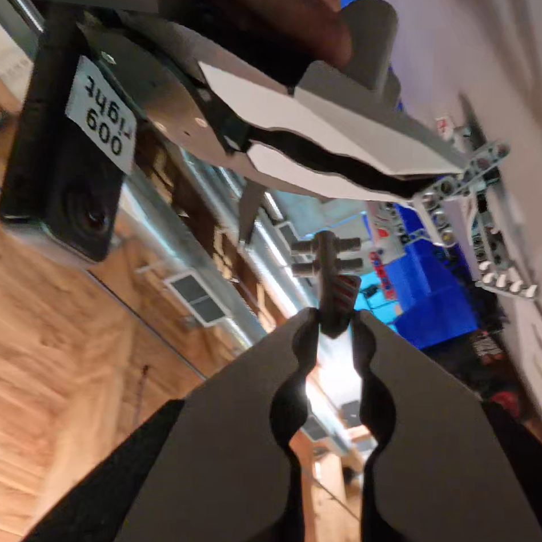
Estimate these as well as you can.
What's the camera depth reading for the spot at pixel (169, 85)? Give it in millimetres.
210

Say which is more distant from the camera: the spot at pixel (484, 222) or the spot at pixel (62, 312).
spot at pixel (62, 312)

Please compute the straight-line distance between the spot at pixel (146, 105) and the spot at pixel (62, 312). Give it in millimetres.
3988

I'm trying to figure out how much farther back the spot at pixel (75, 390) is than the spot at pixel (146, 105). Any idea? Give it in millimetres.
3332

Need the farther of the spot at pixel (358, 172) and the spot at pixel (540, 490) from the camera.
spot at pixel (358, 172)

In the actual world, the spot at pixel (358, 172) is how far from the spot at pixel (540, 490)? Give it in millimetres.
151

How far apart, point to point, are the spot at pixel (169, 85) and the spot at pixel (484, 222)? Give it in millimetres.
171

